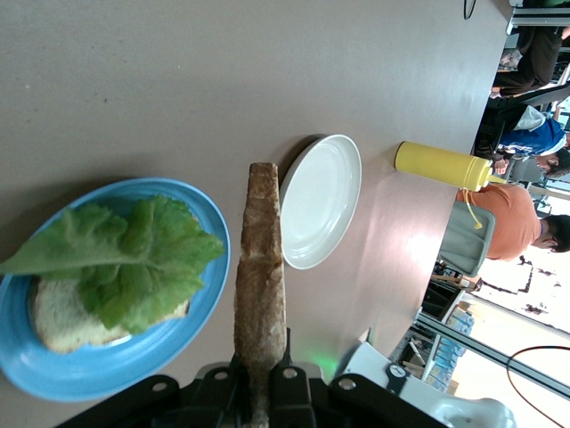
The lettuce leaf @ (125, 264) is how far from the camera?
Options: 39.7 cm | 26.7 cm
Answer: 26.7 cm
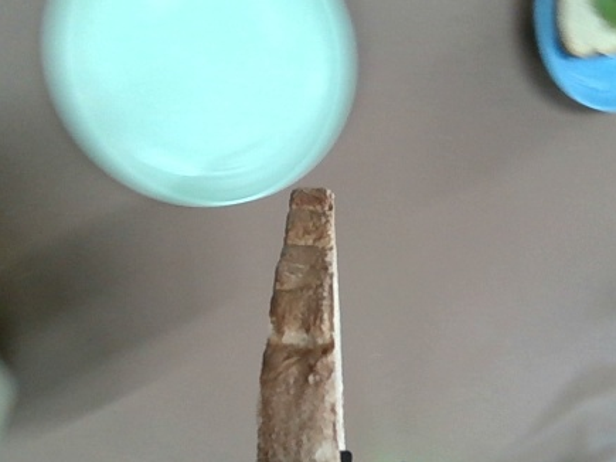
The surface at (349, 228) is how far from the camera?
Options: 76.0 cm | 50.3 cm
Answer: 50.3 cm
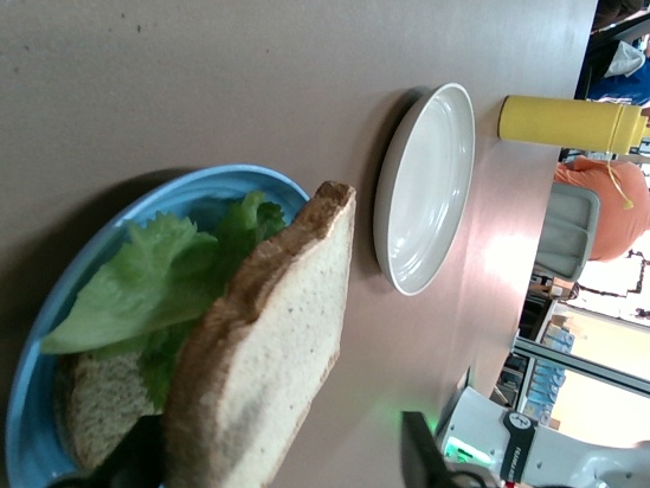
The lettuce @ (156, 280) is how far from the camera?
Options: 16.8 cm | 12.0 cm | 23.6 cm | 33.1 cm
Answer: 16.8 cm
